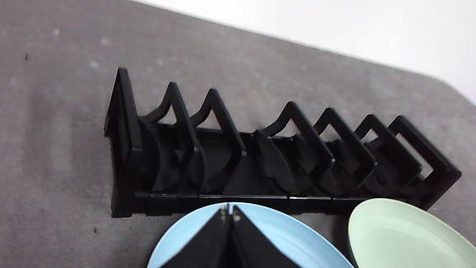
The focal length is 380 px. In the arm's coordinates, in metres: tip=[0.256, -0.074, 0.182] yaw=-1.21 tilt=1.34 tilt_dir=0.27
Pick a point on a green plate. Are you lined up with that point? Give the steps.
Green plate: at (410, 250)
Going straight down, the gripper lands: below the image
Offset right in the image ≈ 0.284 m
Offset up in the image ≈ 0.202 m
Image right, in the arm's axes = (cos(yaw), sin(yaw)) = (cos(-1.21), sin(-1.21)) = (0.353, -0.936)
Image up, in the arm's axes = (-sin(yaw), cos(yaw)) = (0.936, 0.353)
Move = offset right · image right + offset up · image up = 0.284 · (0.353, -0.936) + 0.202 · (0.936, 0.353) = (0.289, -0.195) m
Goal = tip + move = (0.256, -0.074) + (0.289, -0.195) = (0.545, -0.269) m
Distance to move = √(0.289² + (-0.195)²) = 0.349 m
Lined up (within 0.02 m)? 0.349 ≥ 0.02, so no
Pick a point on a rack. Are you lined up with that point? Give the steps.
Rack: at (273, 160)
Going straight down, the gripper lands: below the image
Offset right in the image ≈ 0.108 m
Offset up in the image ≈ 0.263 m
Image right, in the arm's axes = (cos(yaw), sin(yaw)) = (cos(-1.21), sin(-1.21)) = (0.353, -0.936)
Image up, in the arm's axes = (-sin(yaw), cos(yaw)) = (0.936, 0.353)
Move = offset right · image right + offset up · image up = 0.108 · (0.353, -0.936) + 0.263 · (0.936, 0.353) = (0.284, -0.008) m
Goal = tip + move = (0.256, -0.074) + (0.284, -0.008) = (0.540, -0.082) m
Distance to move = √(0.284² + (-0.008)²) = 0.284 m
Lined up (within 0.02 m)? 0.284 ≥ 0.02, so no
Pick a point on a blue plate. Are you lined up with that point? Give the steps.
Blue plate: at (290, 245)
Going straight down, the gripper lands: below the image
Offset right in the image ≈ 0.121 m
Offset up in the image ≈ 0.156 m
Image right, in the arm's axes = (cos(yaw), sin(yaw)) = (cos(-1.21), sin(-1.21)) = (0.353, -0.936)
Image up, in the arm's axes = (-sin(yaw), cos(yaw)) = (0.936, 0.353)
Move = offset right · image right + offset up · image up = 0.121 · (0.353, -0.936) + 0.156 · (0.936, 0.353) = (0.189, -0.058) m
Goal = tip + move = (0.256, -0.074) + (0.189, -0.058) = (0.445, -0.132) m
Distance to move = √(0.189² + (-0.058)²) = 0.198 m
Lined up (within 0.02 m)? 0.198 ≥ 0.02, so no
